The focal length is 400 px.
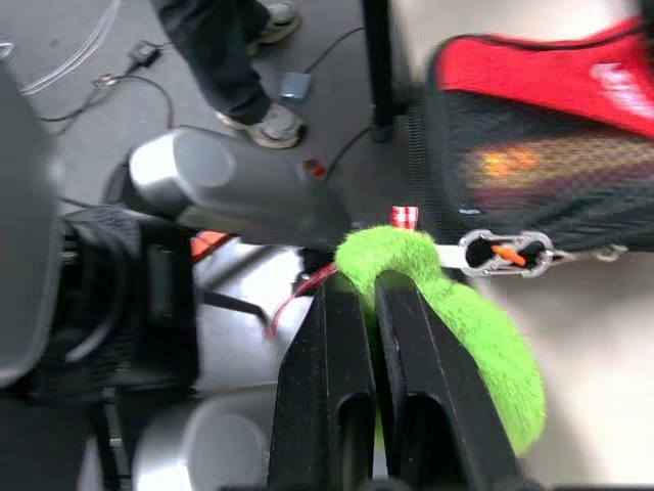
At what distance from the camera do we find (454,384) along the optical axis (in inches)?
2.47

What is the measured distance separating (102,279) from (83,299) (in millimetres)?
20

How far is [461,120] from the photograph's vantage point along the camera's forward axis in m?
0.156

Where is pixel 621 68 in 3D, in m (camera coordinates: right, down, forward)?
(0.123, -0.073, 0.163)

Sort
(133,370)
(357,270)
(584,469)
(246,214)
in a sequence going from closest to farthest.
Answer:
(357,270) → (584,469) → (133,370) → (246,214)

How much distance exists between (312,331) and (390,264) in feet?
0.105

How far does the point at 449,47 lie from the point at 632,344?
0.140m

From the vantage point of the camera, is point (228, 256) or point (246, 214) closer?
point (246, 214)

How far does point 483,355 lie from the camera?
9.3 centimetres

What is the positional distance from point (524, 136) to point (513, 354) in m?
0.093

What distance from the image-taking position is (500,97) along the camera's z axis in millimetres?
158

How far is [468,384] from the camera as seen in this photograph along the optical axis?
0.063 m

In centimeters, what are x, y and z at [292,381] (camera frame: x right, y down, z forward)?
(-0.5, 2.2, 6.7)

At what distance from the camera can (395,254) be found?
0.326 ft

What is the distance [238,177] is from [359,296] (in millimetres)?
330

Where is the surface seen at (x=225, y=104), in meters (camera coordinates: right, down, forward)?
(-0.248, -0.361, 1.034)

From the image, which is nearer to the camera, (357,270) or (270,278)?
(357,270)

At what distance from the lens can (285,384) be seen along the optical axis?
6.7 centimetres

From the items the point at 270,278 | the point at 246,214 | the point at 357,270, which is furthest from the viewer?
the point at 270,278

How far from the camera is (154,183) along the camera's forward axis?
1.163ft

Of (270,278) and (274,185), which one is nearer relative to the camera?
(274,185)

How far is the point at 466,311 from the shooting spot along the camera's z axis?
0.327ft

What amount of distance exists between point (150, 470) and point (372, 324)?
246 millimetres
